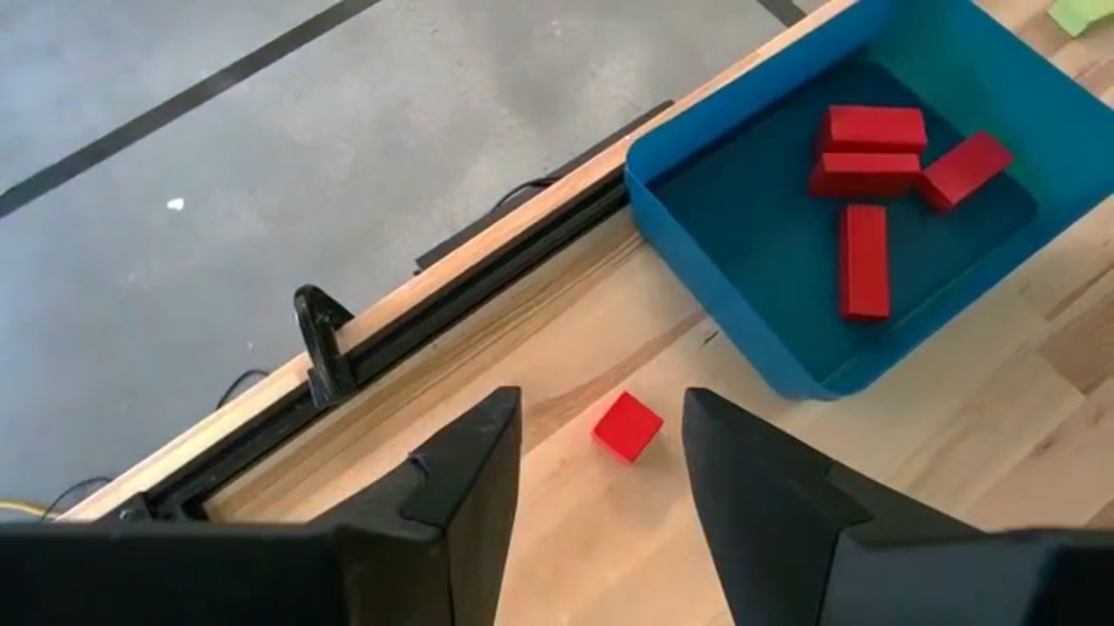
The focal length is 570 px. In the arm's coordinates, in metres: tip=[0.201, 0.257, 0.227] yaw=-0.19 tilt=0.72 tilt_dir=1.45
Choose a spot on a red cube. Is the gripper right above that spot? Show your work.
Red cube: pixel (624, 432)
Where the gripper would land: (603, 495)
Error right in the picture ≈ 0.012 m
Error up in the picture ≈ 0.032 m
Picture right, in the arm's axes = (cos(yaw), sin(yaw)) = (cos(-0.19), sin(-0.19)) = (0.982, -0.189)
Picture up, in the arm's axes = (-sin(yaw), cos(yaw)) = (0.189, 0.982)
Move = error right · picture right + error up · picture up = 0.012 · (0.982, -0.189) + 0.032 · (0.189, 0.982) = (0.018, 0.029) m
Goal = tip + move = (0.201, 0.257) + (0.018, 0.029) = (0.219, 0.286) m
Distance to move = √(0.018² + 0.029²) = 0.034 m
Lined up (within 0.02 m)? 0.034 ≥ 0.02, so no
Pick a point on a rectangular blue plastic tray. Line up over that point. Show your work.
Rectangular blue plastic tray: pixel (918, 53)
Where the gripper would land: (603, 495)
Error right in the picture ≈ 0.229 m
Error up in the picture ≈ 0.296 m
Picture right, in the arm's axes = (cos(yaw), sin(yaw)) = (cos(-0.19), sin(-0.19)) = (0.982, -0.189)
Picture up, in the arm's axes = (-sin(yaw), cos(yaw)) = (0.189, 0.982)
Move = error right · picture right + error up · picture up = 0.229 · (0.982, -0.189) + 0.296 · (0.189, 0.982) = (0.281, 0.247) m
Goal = tip + move = (0.201, 0.257) + (0.281, 0.247) = (0.482, 0.504) m
Distance to move = √(0.281² + 0.247²) = 0.374 m
Lined up before moving (within 0.02 m)? 0.374 ≥ 0.02, so no
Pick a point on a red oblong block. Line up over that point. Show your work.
Red oblong block: pixel (980, 157)
Where the gripper would land: (603, 495)
Error right in the picture ≈ 0.257 m
Error up in the picture ≈ 0.213 m
Picture right, in the arm's axes = (cos(yaw), sin(yaw)) = (cos(-0.19), sin(-0.19)) = (0.982, -0.189)
Picture up, in the arm's axes = (-sin(yaw), cos(yaw)) = (0.189, 0.982)
Move = error right · picture right + error up · picture up = 0.257 · (0.982, -0.189) + 0.213 · (0.189, 0.982) = (0.293, 0.161) m
Goal = tip + move = (0.201, 0.257) + (0.293, 0.161) = (0.494, 0.418) m
Distance to move = √(0.293² + 0.161²) = 0.334 m
Lined up before moving (within 0.02 m)? 0.334 ≥ 0.02, so no
